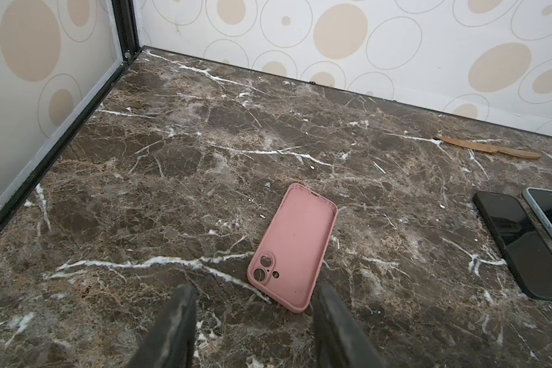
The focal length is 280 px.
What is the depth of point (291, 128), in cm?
49.4
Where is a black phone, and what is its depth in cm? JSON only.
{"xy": [538, 274], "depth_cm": 36.8}
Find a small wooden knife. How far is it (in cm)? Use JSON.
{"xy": [478, 146], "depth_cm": 53.5}
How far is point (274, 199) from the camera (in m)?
0.390
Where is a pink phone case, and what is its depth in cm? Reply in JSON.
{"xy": [291, 252], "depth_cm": 34.2}
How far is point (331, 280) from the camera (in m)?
0.329
